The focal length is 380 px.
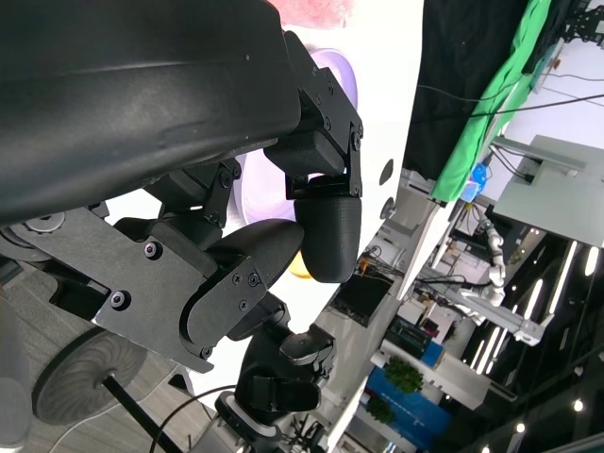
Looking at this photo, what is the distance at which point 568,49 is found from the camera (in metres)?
1.57

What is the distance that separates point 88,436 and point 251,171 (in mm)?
1548

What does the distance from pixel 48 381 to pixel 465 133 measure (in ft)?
4.59

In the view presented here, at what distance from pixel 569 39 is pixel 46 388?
1952 millimetres

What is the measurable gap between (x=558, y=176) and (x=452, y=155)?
71.8 cm

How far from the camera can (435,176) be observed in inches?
44.18

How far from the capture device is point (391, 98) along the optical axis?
59.9 cm

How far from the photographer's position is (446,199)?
1.15 metres

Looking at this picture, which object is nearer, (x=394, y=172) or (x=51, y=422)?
(x=394, y=172)

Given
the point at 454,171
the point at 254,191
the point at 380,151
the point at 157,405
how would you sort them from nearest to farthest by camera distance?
the point at 254,191 < the point at 380,151 < the point at 454,171 < the point at 157,405

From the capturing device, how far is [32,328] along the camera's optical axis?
103.6cm

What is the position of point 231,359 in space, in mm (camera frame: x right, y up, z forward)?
(-106, -186, 524)

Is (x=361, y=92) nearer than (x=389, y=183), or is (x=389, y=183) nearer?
(x=361, y=92)

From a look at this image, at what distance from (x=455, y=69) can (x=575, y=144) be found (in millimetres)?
1002

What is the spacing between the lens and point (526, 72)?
1083mm

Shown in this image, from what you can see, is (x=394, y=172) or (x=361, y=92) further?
(x=394, y=172)

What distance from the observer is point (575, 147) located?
1519mm

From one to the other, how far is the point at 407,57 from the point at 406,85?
0.06m

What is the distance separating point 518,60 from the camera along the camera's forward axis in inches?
34.14

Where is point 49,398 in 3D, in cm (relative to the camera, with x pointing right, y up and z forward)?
(-80.4, -53.8, 115.6)

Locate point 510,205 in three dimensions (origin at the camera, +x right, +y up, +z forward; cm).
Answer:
(78.7, 8.3, 144.4)

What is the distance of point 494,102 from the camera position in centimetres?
90.4

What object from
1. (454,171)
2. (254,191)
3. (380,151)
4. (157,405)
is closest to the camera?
(254,191)
